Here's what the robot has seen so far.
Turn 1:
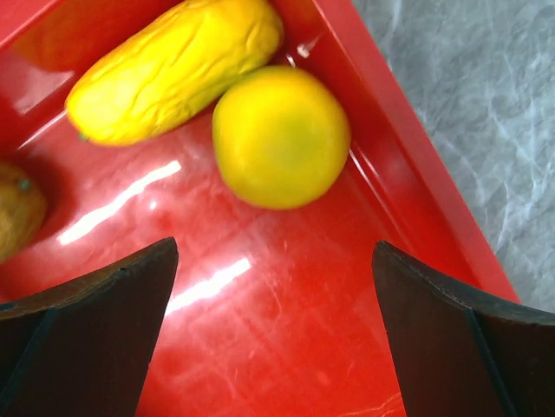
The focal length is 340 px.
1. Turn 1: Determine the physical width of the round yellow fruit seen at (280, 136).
around 6.9 centimetres
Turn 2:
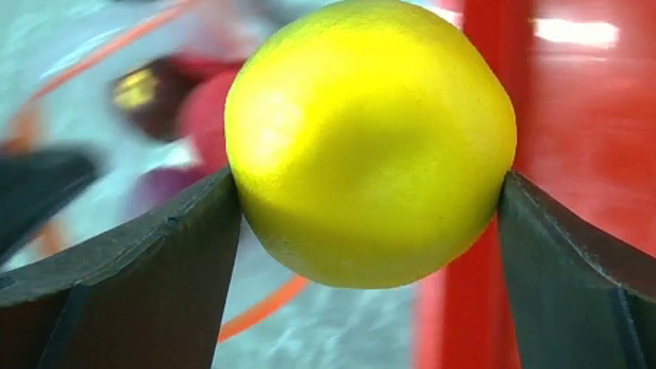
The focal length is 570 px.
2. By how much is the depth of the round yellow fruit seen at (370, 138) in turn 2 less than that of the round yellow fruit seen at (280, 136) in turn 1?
4.5 centimetres
